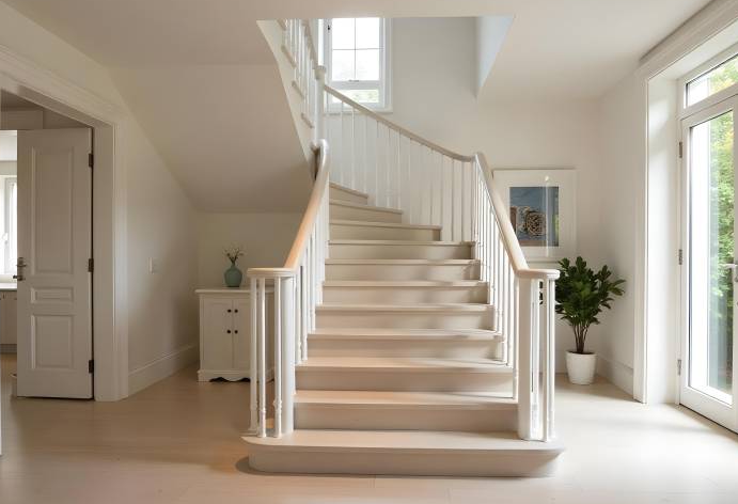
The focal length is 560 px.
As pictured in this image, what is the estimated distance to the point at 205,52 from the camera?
12.7ft

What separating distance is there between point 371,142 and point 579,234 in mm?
2312

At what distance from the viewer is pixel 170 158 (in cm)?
502

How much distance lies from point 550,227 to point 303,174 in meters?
2.45

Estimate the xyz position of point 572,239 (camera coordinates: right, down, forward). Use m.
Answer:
(2.00, -0.12, 5.44)

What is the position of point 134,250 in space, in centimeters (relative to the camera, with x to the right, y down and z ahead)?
(-194, -1, 462)

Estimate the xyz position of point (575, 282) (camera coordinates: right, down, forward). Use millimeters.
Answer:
(1765, 261, 4758)

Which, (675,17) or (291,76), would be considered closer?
(675,17)

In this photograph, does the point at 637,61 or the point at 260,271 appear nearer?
the point at 260,271

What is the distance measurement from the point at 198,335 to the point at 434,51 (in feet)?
12.8

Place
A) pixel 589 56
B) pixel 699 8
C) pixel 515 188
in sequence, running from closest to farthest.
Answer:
pixel 699 8, pixel 589 56, pixel 515 188

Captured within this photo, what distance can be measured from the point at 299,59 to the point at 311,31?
0.76 meters

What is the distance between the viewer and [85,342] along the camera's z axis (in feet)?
14.3

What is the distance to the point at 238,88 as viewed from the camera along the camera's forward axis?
13.8ft

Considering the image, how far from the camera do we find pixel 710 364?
12.6ft

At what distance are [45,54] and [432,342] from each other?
308 centimetres

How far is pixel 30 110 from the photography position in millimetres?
4425

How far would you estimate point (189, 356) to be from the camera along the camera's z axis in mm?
5683

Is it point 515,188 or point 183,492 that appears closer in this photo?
point 183,492

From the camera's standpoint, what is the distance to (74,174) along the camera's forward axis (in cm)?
435

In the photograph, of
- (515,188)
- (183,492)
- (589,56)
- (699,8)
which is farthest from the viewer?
(515,188)

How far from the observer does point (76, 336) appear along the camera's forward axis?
172 inches

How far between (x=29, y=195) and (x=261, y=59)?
2.18 metres
